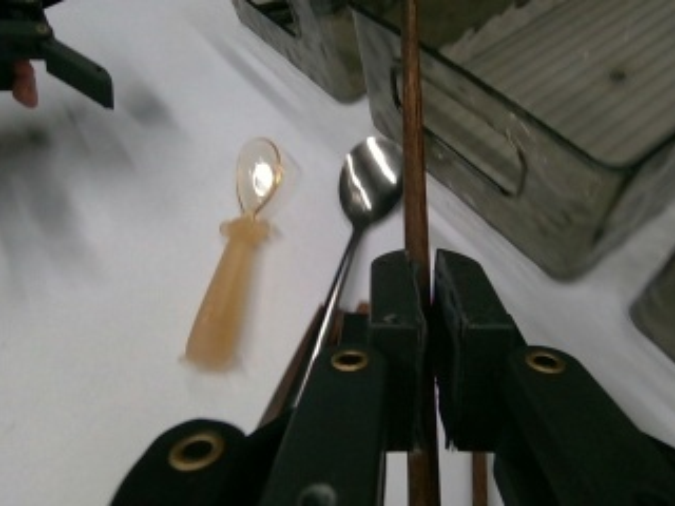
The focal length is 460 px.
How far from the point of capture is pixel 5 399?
8.92 inches

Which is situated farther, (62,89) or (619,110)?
(62,89)

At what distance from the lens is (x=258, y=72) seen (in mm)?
325

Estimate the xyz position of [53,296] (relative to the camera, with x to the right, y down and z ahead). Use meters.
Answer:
(-0.149, 0.023, 0.255)

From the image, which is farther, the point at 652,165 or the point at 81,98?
the point at 81,98

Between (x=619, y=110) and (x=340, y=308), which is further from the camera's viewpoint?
(x=619, y=110)

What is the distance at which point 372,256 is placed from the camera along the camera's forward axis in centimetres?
22.4

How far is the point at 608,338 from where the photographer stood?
17.9 centimetres

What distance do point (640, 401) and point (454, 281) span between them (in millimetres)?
133

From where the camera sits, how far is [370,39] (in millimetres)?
213

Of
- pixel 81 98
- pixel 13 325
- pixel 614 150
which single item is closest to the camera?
pixel 614 150

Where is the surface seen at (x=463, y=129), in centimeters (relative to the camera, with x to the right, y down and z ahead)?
(5.4, -5.3, 19.2)

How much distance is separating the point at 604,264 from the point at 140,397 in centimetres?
21.6

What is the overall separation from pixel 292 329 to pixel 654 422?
151 millimetres

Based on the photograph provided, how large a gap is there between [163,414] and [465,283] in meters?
0.17

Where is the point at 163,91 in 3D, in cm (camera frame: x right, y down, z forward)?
(-12.3, -11.5, 33.6)

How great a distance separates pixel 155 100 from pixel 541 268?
280 millimetres

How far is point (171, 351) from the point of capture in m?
0.22

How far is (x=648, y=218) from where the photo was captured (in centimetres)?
19.6

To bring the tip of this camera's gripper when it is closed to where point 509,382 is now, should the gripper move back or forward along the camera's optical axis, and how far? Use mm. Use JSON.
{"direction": "back", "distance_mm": 46}

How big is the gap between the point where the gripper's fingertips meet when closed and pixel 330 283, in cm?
11.2

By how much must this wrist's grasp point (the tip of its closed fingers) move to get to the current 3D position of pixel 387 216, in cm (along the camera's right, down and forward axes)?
(0.8, -2.5, 12.3)

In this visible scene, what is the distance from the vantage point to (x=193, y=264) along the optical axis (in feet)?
0.81

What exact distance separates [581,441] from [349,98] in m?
0.26

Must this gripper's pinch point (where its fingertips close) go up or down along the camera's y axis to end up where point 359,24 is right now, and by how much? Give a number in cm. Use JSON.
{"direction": "up", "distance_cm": 11.2}

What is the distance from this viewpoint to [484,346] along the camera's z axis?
7.1 cm

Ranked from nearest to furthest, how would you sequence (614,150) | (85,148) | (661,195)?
(661,195) → (614,150) → (85,148)
